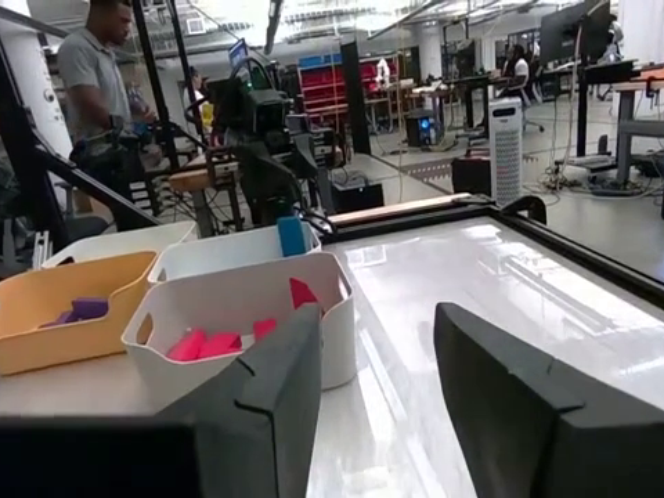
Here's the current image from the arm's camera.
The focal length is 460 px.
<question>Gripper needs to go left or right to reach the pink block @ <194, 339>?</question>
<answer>left</answer>
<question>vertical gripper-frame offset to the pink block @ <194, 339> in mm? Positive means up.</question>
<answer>-193</answer>
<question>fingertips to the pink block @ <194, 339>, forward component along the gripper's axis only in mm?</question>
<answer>308</answer>
